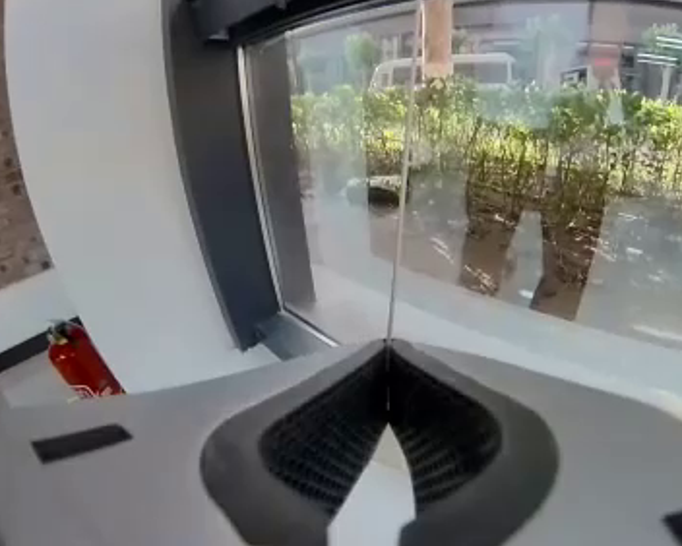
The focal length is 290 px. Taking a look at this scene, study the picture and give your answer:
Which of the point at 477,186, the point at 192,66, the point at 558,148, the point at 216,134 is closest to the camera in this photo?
the point at 558,148

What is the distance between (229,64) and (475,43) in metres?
0.40

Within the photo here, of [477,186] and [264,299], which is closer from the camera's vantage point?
[477,186]

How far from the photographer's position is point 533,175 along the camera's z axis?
0.25m

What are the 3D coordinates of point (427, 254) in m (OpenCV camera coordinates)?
(0.121, -0.023, 0.404)

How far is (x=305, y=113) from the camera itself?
0.42 metres

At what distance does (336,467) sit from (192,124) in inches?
19.82

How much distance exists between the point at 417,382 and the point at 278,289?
599 mm

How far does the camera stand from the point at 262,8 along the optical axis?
0.24 m

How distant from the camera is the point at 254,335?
68.3 cm

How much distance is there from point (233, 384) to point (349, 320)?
511 mm

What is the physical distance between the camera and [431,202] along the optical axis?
356 millimetres

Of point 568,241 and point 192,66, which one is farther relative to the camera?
point 192,66

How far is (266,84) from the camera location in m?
0.43

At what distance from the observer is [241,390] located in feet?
0.26

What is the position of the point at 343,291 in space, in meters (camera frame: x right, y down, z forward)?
(0.005, 0.035, 0.570)

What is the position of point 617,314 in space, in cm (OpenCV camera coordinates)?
(30.9, 6.8, 25.7)

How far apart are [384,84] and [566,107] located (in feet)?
0.71

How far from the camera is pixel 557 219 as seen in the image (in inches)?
10.13

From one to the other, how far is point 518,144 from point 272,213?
461mm

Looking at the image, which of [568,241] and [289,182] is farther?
[289,182]

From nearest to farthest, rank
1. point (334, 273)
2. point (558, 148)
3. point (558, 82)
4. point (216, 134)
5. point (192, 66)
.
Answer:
point (558, 82) < point (558, 148) < point (192, 66) < point (216, 134) < point (334, 273)

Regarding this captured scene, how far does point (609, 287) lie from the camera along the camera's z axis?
251 mm
